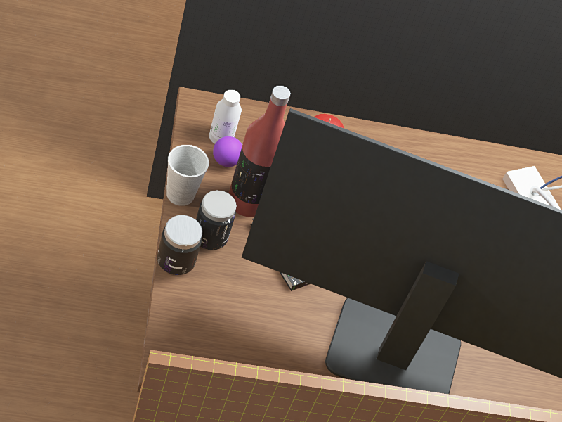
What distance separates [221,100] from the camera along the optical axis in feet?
7.491

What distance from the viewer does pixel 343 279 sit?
2.028m

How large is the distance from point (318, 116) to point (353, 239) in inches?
18.40

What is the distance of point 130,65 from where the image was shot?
329.4cm

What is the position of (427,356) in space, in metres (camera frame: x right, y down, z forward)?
(0.255, 0.252, 2.150)

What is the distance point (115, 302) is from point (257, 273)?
2.461 feet

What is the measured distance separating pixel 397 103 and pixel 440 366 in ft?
2.563

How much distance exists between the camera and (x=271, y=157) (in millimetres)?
2124

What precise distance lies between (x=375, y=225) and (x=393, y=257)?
7.6 centimetres

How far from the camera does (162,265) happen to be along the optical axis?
7.023ft

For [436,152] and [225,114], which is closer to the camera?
[225,114]

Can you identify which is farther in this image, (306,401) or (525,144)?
(525,144)

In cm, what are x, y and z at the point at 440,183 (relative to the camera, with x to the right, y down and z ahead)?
(23.2, -3.9, 179.1)

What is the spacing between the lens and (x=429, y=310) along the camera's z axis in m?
1.978

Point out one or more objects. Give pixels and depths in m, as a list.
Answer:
- bottle (258, 154): 2.120 m
- jar (180, 245): 2.079 m

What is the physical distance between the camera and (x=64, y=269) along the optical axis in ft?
9.438

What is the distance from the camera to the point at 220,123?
7.537ft

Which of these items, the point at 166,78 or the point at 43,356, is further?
the point at 166,78
